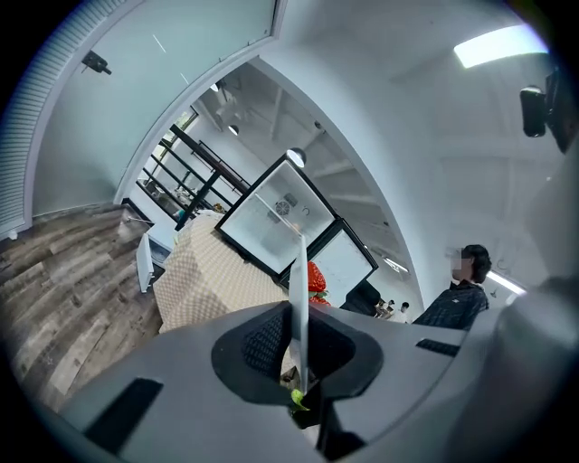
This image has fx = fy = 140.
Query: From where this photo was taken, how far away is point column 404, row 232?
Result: 1.904 metres.
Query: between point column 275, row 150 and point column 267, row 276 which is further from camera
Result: Point column 275, row 150.
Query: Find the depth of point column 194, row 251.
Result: 0.418 metres.
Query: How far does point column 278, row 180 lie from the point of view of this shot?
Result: 0.763 metres.
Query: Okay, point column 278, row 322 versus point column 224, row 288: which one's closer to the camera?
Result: Point column 278, row 322.
